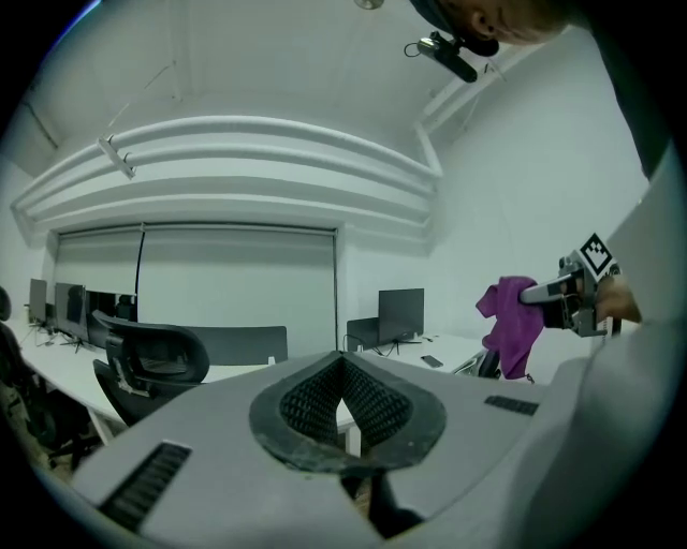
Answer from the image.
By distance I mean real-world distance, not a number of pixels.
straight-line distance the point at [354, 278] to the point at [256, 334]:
80 centimetres.
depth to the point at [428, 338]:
128 centimetres.
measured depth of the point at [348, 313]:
119 centimetres.
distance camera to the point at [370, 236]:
139 centimetres.
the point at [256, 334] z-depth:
89 centimetres.
